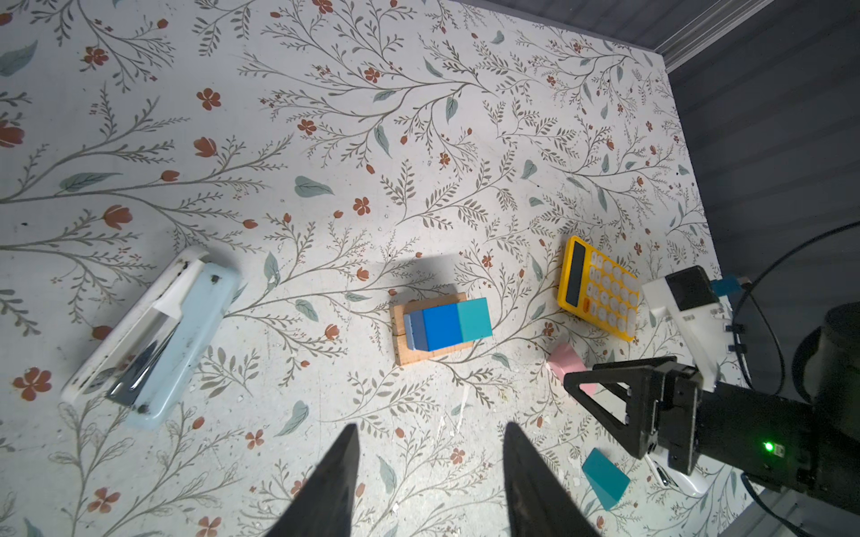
Q1. Would taping a card over the right half of the image leave the stapler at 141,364 mostly uncovered? Answer in JSON.
A1. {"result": "yes"}

Q2. Which way could the stapler slide in the image and risk hitting the teal block at 476,327, right or left? Answer in JSON.
A2. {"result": "right"}

Q3. If you push the yellow calculator sideways from its right side, as seen from the camera, does it move toward the gripper or away from the gripper? Answer in JSON.
A3. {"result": "toward the gripper"}

Q4. With a depth crop keeping only points closer than some threshold, which of the teal block at 476,327 or the yellow calculator could be kept while the other is removed? Answer in JSON.
A4. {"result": "the teal block"}

Q5. If the two objects were actually the same size, which would look bigger in the image, the yellow calculator or the teal block at 476,327? Answer in JSON.
A5. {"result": "the teal block"}

Q6. Imagine wiping the image blank with a sideways stroke beginning at the right border. Does the yellow calculator vanish ahead of the centre point? Answer in JSON.
A6. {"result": "yes"}

